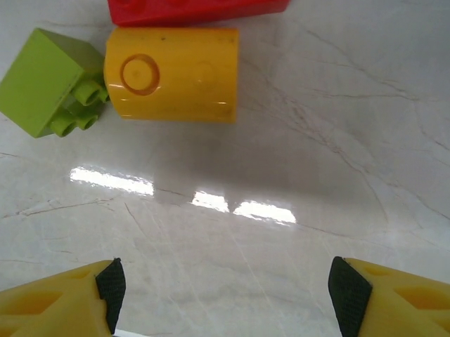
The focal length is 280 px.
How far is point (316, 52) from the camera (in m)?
0.11
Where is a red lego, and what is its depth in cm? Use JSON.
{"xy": [127, 12], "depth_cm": 9.4}
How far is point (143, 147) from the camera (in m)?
0.13
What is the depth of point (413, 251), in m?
0.14
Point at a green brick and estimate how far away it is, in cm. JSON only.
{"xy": [53, 93], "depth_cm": 9.2}
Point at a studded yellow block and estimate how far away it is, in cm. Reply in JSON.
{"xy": [167, 74], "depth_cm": 9.0}
